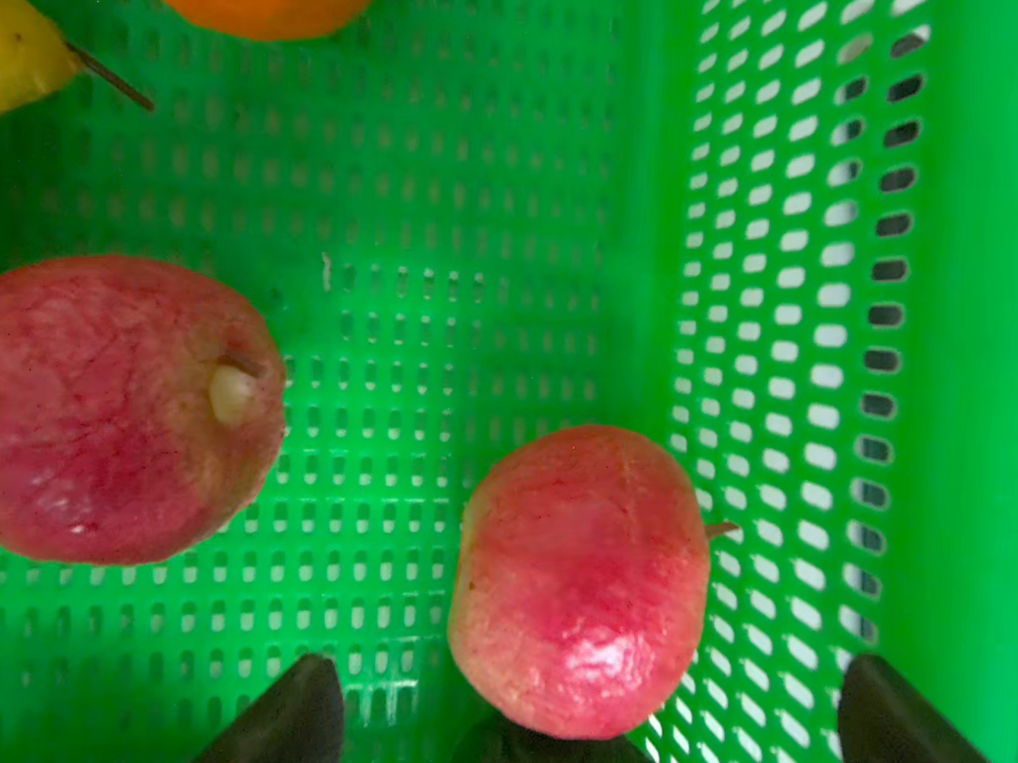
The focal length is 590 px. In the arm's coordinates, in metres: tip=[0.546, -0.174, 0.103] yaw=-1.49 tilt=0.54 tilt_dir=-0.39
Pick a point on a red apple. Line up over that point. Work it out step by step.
Red apple: pixel (578, 585)
Spot straight below the gripper: (559, 632)
Gap right in the picture ~ 0.005 m
Gap up in the picture ~ 0.008 m
Picture right, in the arm's axes = (cos(yaw), sin(yaw)) = (cos(-1.49), sin(-1.49)) = (0.081, -0.997)
Picture up, in the arm's axes = (-sin(yaw), cos(yaw)) = (0.997, 0.081)
Move = gap right * picture right + gap up * picture up = 0.005 * (0.081, -0.997) + 0.008 * (0.997, 0.081) = (0.008, -0.004) m
Goal = tip + move = (0.546, -0.174) + (0.008, -0.004) = (0.554, -0.178) m
Length of the move = sqrt(0.008**2 + (-0.004)**2) = 0.009 m
Lined up already (within 0.02 m)? 0.009 < 0.02, so yes
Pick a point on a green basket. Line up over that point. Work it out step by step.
Green basket: pixel (805, 188)
Spot straight below the gripper: (559, 632)
Gap right in the picture ~ 0.049 m
Gap up in the picture ~ 0.081 m
Picture right, in the arm's axes = (cos(yaw), sin(yaw)) = (cos(-1.49), sin(-1.49)) = (0.081, -0.997)
Picture up, in the arm's axes = (-sin(yaw), cos(yaw)) = (0.997, 0.081)
Move = gap right * picture right + gap up * picture up = 0.049 * (0.081, -0.997) + 0.081 * (0.997, 0.081) = (0.085, -0.042) m
Goal = tip + move = (0.546, -0.174) + (0.085, -0.042) = (0.631, -0.216) m
Length of the move = sqrt(0.085**2 + (-0.042)**2) = 0.095 m
Lined up already (within 0.02 m)? 0.095 >= 0.02, so no
